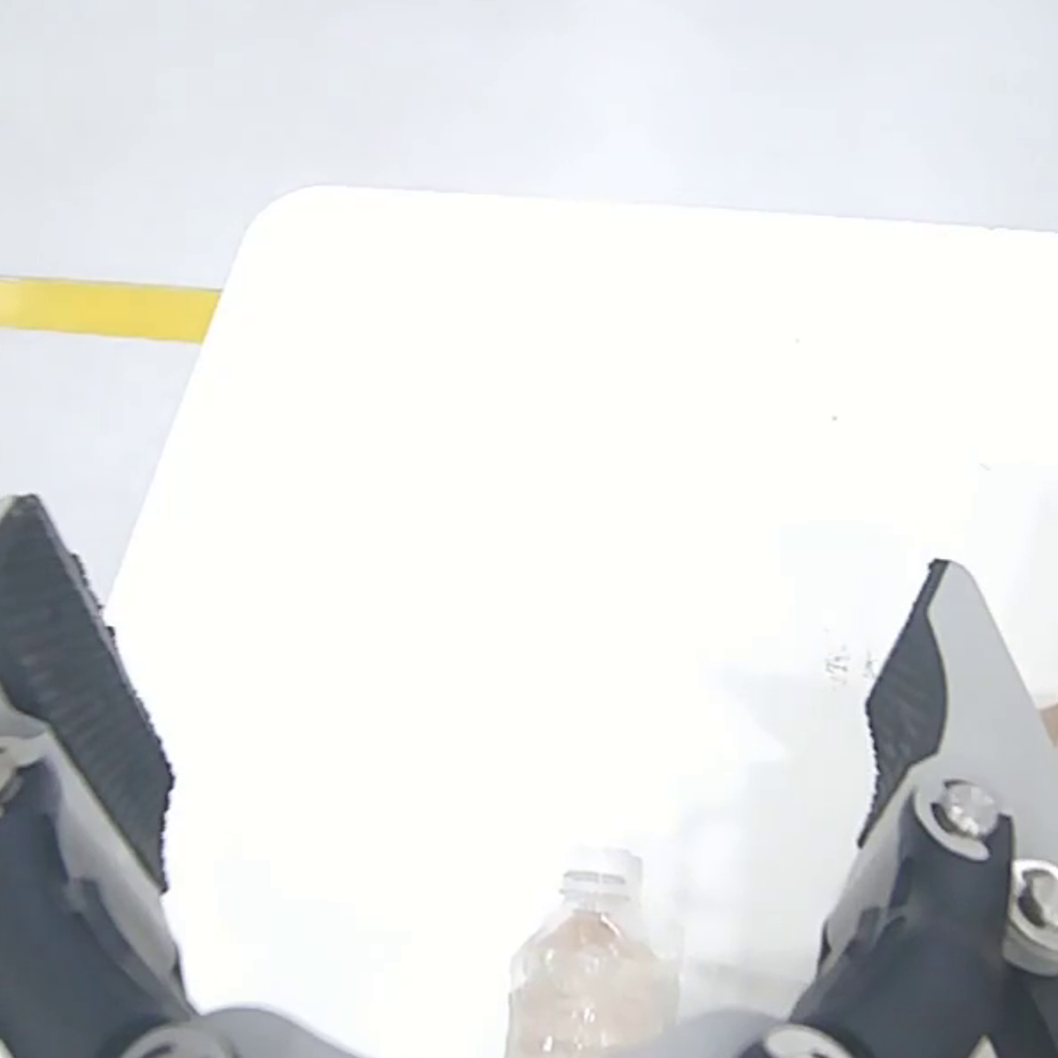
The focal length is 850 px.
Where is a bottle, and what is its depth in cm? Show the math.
Location: (591, 989)
Endpoints: (512, 963), (667, 963)
Apparent size = 667 - 512 = 155 px
Actual size ~ 7.1 cm
Depth = focal length * actual size / apparent size = 850 * 7.1 / 155 = 38.9 cm
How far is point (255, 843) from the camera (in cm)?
42.7
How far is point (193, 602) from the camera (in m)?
0.480
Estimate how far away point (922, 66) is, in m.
1.306
